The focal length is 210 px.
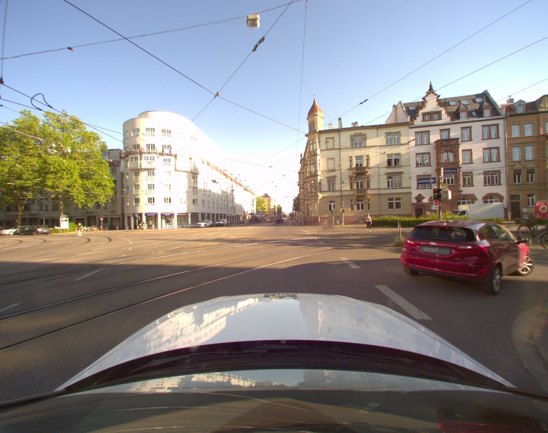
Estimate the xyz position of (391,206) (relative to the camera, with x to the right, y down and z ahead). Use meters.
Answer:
(23.21, -1.70, 41.71)

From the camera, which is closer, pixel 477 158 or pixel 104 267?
pixel 104 267

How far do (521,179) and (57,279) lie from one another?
176 ft

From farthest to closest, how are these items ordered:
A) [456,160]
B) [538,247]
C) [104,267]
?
[456,160] → [538,247] → [104,267]

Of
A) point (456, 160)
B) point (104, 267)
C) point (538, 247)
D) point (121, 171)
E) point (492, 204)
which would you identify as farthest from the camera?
point (121, 171)

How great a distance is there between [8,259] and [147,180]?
3734 cm

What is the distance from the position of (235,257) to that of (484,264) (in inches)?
274

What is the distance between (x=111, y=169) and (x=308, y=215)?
49.1 metres

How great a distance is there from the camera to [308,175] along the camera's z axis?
1794 inches

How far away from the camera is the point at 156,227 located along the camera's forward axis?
45035mm

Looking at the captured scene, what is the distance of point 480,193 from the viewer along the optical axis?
112ft

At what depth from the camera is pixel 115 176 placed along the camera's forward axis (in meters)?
49.9

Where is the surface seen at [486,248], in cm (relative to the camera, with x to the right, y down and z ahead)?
(416, 66, 409)

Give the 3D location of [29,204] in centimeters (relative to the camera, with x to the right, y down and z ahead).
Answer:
(-6454, -269, 5323)

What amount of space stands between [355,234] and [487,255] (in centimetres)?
1341

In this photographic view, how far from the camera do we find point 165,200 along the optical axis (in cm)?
4301

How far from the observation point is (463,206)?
3156 centimetres

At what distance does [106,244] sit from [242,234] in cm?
1034

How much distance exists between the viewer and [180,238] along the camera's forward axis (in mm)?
17707

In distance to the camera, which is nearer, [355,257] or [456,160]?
[355,257]

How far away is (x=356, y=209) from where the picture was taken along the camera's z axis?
3760cm

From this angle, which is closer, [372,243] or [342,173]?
[372,243]

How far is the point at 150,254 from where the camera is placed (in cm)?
966
